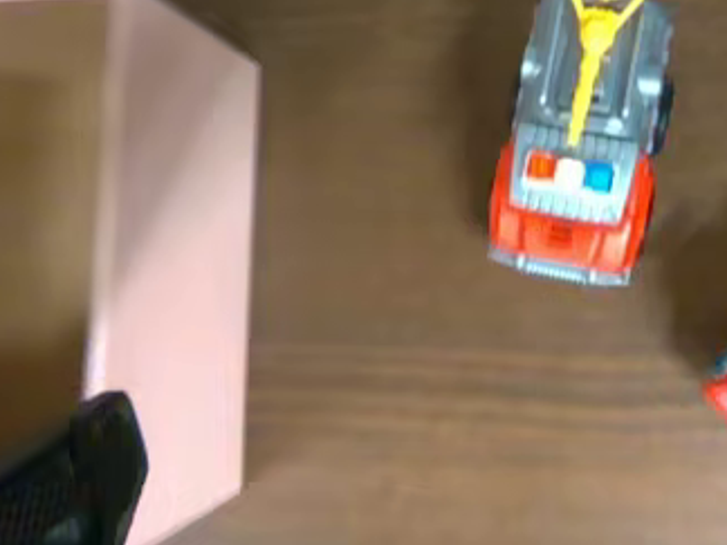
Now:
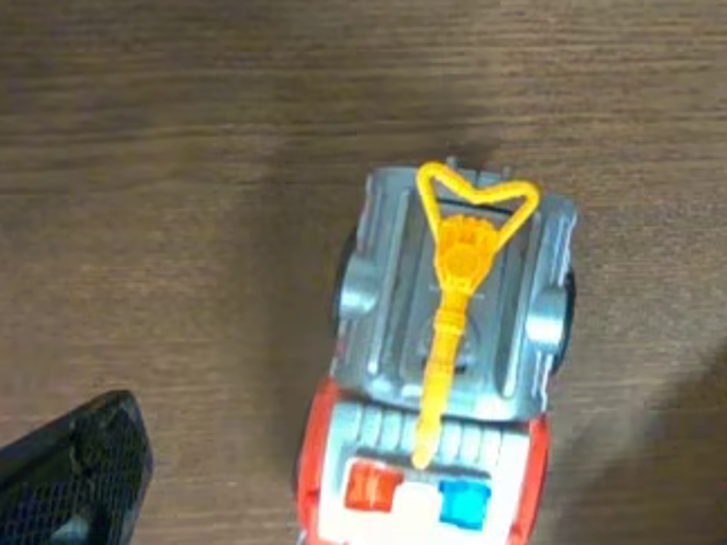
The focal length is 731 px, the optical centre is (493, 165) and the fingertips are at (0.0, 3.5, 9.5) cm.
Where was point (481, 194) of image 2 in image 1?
out of view
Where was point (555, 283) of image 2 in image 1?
[656, 60]
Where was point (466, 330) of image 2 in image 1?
[599, 73]
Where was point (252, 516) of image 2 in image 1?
[455, 254]
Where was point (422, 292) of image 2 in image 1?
[572, 54]
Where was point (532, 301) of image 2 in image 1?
[640, 67]
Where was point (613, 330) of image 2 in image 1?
[703, 136]
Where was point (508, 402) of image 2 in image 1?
[625, 124]
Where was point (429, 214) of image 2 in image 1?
[576, 5]
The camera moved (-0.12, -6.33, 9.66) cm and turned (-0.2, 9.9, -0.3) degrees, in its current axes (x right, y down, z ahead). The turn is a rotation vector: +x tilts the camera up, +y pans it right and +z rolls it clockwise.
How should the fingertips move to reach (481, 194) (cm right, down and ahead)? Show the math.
In image 1: out of view, so can't triangulate
Depth by eye ≈ 14.9 cm
Right of the camera = (x - centre x) · depth / focal length = (481 - 493) · 14.9 / 731 = -0.2 cm
Down from the camera = (y - centre y) · depth / focal length = (194 - 165) · 14.9 / 731 = 0.6 cm
From the fingertips = (right, down, depth) - fingertips = (-0.2, 0.6, 14.9) - (0.0, 3.5, 9.5) = (-0.2, -2.9, 5.4) cm
Is that point where the fingertips would close? no
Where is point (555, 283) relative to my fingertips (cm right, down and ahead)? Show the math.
In image 1: (656, 60)
Lens distortion: small
With the camera's turn undone = (656, 60) rotated by (0.2, -9.9, 0.3) degrees = (528, 60)
Disparity in y = 60 - 283 = -223 px
Pixels from centre = 60 - 165 = -105 px
Depth = (focal length · move down - pixels from centre · move ahead) / disparity = (731 · (-6.33) - (-105) · 9.66) / (-223) = (-4627.23 - (-1014.3)) / (-223) = -3612.93 / (-223) = 16.2 cm
Right of the camera = (x - centre x) · depth / focal length = (555 - 493) · 16.2 / 731 = 1.4 cm
Down from the camera = (y - centre y) · depth / focal length = (283 - 165) · 16.2 / 731 = 2.6 cm
From the fingertips = (right, down, depth) - fingertips = (1.4, 2.6, 16.2) - (0.0, 3.5, 9.5) = (1.4, -0.9, 6.7) cm
Is that point where the fingertips would close? no
